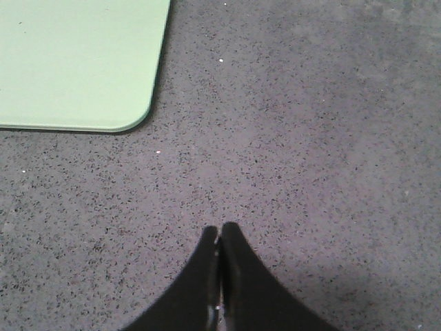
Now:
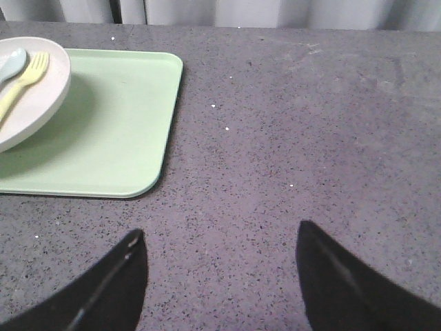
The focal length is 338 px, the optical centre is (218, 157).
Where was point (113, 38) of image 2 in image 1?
out of view
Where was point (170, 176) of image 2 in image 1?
[161, 110]
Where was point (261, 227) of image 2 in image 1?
[256, 161]
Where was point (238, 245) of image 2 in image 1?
[233, 179]
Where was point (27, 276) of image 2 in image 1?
[16, 210]
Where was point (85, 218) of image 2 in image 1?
[73, 153]
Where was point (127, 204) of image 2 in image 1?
[116, 139]
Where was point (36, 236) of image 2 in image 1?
[23, 170]
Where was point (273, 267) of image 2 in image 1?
[267, 200]
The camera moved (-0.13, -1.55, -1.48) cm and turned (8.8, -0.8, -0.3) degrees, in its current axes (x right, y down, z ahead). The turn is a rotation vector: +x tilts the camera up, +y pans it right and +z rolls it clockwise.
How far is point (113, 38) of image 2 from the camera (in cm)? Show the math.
Match in image 1: out of view, so can't triangulate
Estimated depth ≈ 56.7 cm
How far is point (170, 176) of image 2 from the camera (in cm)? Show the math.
Match in image 1: (161, 110)
Lens distortion: small
Without the rotation = (161, 110) rotated by (-8.8, 0.8, 0.3) degrees = (166, 162)
Parallax in y = 162 - 176 = -14 px
Pixels from centre = 162 - 157 = 5 px
Depth = (focal length · move down - pixels from centre · move ahead) / parallax = (338 · (-1.55) - 5 · (-1.48)) / (-14) = (-523.9 - (-7.4)) / (-14) = -516.5 / (-14) = 36.9 cm
